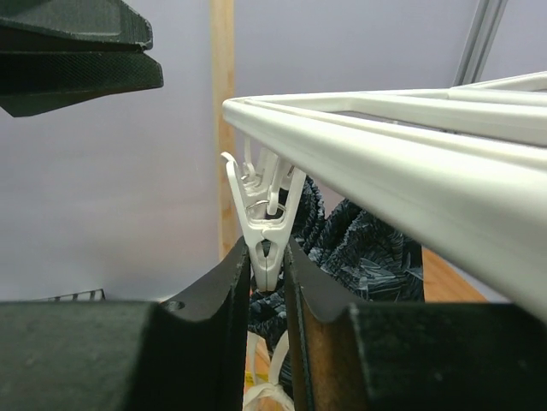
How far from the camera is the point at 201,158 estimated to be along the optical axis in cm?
55.5

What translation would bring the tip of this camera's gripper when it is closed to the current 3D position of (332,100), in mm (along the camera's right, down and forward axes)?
(42, -87, 66)

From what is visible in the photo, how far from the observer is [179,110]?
0.505 meters

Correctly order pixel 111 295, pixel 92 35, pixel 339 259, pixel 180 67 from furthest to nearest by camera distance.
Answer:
pixel 111 295 → pixel 180 67 → pixel 339 259 → pixel 92 35

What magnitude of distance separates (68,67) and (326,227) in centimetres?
18.4

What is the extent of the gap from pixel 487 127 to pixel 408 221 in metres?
0.101

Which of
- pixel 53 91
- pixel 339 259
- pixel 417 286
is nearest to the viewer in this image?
pixel 53 91

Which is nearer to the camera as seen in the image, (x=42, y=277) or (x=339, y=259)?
(x=339, y=259)

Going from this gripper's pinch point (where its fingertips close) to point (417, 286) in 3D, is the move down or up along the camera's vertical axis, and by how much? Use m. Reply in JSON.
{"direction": "down", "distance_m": 0.058}

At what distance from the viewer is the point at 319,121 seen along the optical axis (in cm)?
10.6

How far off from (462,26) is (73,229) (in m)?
0.765

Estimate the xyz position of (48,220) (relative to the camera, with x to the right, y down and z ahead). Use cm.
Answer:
(-35.5, 2.7, 52.5)

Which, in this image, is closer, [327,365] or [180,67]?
[327,365]

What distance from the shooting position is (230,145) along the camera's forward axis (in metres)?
0.444

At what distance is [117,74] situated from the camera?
0.154 meters

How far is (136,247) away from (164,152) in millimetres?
188

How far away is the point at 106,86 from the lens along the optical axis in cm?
15.3

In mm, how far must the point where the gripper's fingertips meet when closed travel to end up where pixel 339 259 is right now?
114

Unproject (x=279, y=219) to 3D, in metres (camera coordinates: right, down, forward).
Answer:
(0.004, 0.007, 0.138)

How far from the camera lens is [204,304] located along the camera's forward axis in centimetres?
7.8

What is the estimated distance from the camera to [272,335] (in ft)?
0.828

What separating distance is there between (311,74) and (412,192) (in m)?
0.522

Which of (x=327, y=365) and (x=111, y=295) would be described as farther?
(x=111, y=295)

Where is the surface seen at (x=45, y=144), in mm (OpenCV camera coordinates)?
(-321, -85, 468)

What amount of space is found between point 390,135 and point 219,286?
59 millimetres

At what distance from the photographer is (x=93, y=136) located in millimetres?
484

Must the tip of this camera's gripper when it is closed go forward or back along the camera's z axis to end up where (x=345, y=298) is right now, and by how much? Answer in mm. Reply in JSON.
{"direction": "back", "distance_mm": 67}
